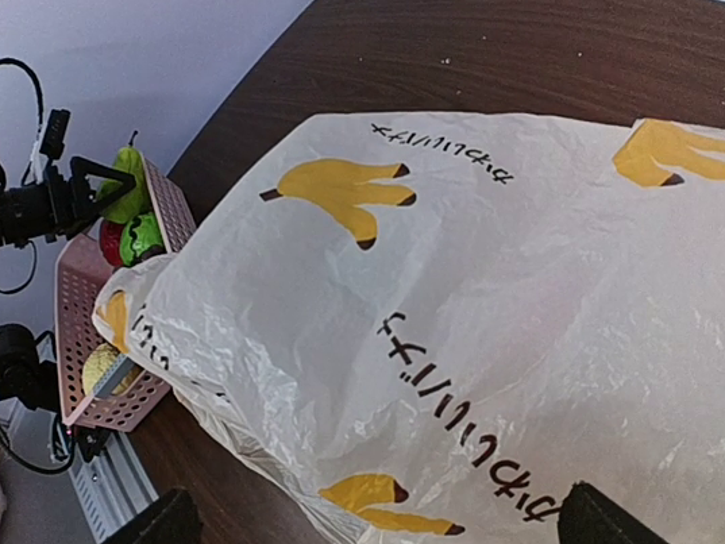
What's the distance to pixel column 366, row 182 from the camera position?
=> around 180 millimeters
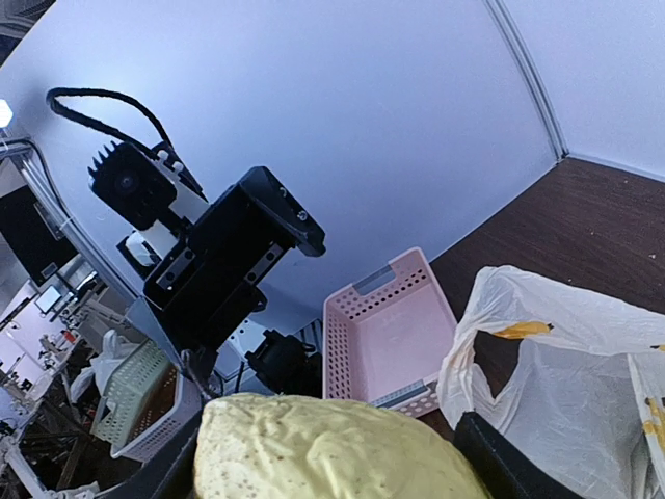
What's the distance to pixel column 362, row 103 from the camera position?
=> around 643 millimeters
